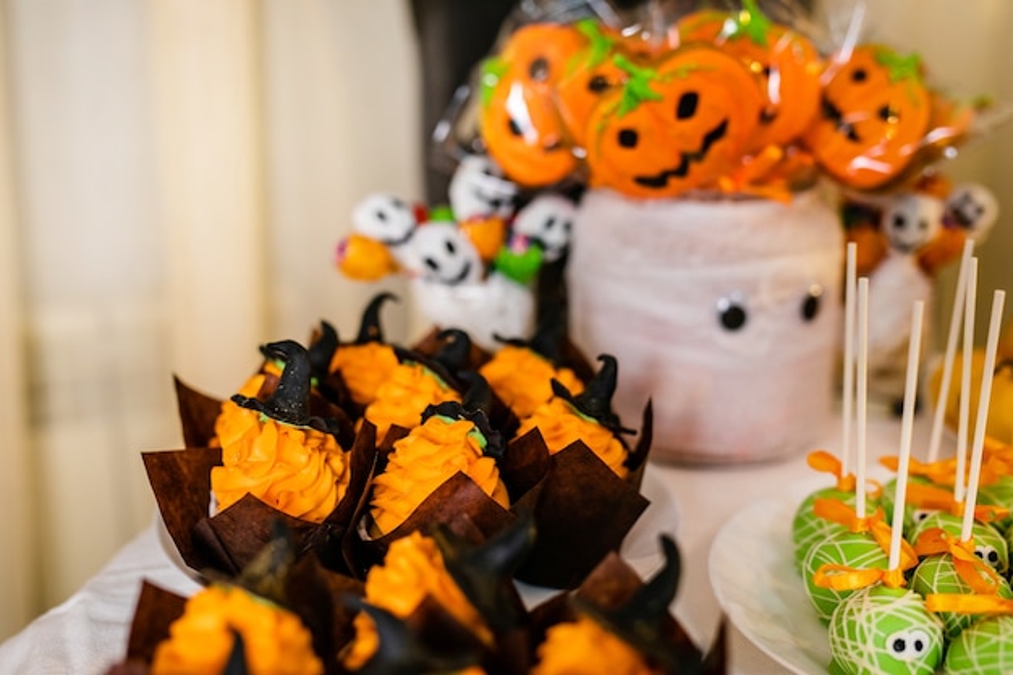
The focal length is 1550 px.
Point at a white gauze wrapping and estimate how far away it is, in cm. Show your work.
Location: (685, 335)
Edges: (588, 193), (824, 433)
Apparent span = sqrt((824 - 588)**2 + (433 - 193)**2) = 337 px
Physical span ~ 17.3 cm
Depth = focal length * physical span / apparent span = 1550 * 17.3 / 337 = 79.6 cm
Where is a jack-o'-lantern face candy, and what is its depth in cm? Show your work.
Location: (673, 125)
Edges: (589, 177), (753, 78)
Apparent span = sqrt((753 - 589)**2 + (177 - 78)**2) = 192 px
Physical span ~ 9.1 cm
Depth = focal length * physical span / apparent span = 1550 * 9.1 / 192 = 73.5 cm
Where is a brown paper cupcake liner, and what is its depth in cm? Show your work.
Location: (246, 513)
Edges: (159, 510), (356, 510)
Apparent span = 356 - 159 = 197 px
Physical span ~ 8.1 cm
Depth = focal length * physical span / apparent span = 1550 * 8.1 / 197 = 63.7 cm
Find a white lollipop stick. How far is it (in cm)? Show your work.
Location: (907, 436)
Edges: (894, 568), (919, 300)
Apparent span = sqrt((919 - 894)**2 + (568 - 300)**2) = 269 px
Physical span ~ 10.4 cm
Depth = focal length * physical span / apparent span = 1550 * 10.4 / 269 = 59.9 cm
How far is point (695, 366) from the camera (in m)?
0.796
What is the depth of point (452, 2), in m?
1.014
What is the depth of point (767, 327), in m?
0.792
